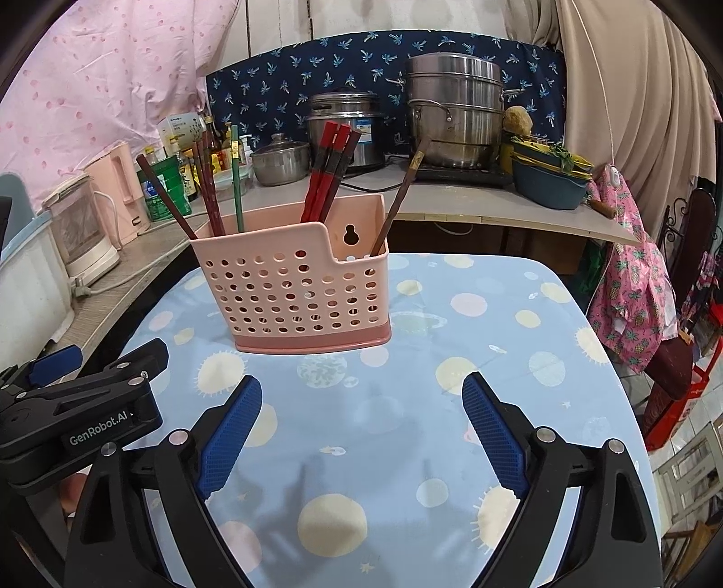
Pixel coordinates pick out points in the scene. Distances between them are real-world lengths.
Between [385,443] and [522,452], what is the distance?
0.170 meters

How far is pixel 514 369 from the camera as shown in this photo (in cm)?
25.5

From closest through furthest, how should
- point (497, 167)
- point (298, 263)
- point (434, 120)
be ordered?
point (298, 263), point (434, 120), point (497, 167)

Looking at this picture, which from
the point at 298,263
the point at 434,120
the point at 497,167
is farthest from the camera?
the point at 497,167

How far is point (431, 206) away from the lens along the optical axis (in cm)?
53.7

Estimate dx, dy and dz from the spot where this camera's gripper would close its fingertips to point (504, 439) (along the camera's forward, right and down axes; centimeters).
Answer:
(-5.7, 4.3, 0.6)

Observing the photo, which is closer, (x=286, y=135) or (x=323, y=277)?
(x=323, y=277)

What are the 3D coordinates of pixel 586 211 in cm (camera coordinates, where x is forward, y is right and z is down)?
(57.5, 63.2, -26.2)

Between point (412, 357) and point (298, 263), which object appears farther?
point (412, 357)

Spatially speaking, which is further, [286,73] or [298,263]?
[286,73]

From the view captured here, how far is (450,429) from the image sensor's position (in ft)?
0.710

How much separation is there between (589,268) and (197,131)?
150.9 centimetres

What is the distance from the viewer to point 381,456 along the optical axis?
0.204 meters

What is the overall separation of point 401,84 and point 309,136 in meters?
0.413

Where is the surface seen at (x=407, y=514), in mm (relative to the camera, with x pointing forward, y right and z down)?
(163, 33, 156)

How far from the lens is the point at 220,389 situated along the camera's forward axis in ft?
0.859

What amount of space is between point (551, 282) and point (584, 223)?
321 millimetres

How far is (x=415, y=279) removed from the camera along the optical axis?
392 mm

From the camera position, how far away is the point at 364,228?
0.281m

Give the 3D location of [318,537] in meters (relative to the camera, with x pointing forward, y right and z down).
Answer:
(0.151, -0.033, 0.172)

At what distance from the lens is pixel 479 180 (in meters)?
0.639

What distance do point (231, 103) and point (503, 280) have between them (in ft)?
3.959

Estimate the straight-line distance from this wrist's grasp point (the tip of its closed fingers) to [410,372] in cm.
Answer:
15.1

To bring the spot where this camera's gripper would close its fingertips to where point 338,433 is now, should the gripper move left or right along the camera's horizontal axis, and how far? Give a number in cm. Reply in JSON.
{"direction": "left", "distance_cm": 2.3}

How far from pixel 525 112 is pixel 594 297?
60.5cm

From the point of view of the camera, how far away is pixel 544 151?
18.74 inches

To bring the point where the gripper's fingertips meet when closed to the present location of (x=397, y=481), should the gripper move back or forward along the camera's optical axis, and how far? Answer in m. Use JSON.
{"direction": "forward", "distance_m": 0.056}
